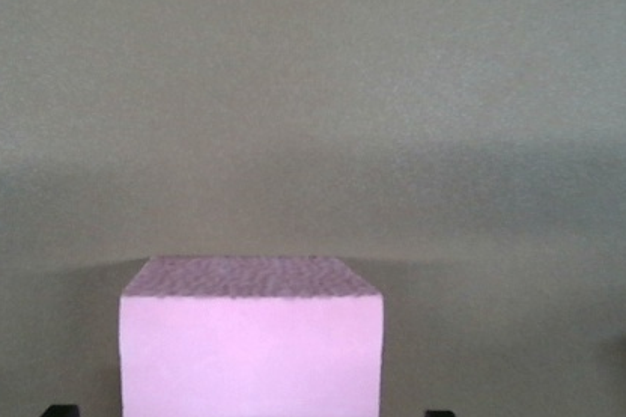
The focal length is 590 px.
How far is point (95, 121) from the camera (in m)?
0.179
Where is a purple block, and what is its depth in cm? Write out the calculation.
Position in the image: (252, 354)
Edges: (124, 407), (378, 407)
Apparent size = 378 − 124 = 254 px
Actual size ≈ 5.7 cm
Distance = focal length × actual size / apparent size = 590 × 5.7 / 254 = 13.2 cm
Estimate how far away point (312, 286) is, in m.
0.145
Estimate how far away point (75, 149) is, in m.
0.179
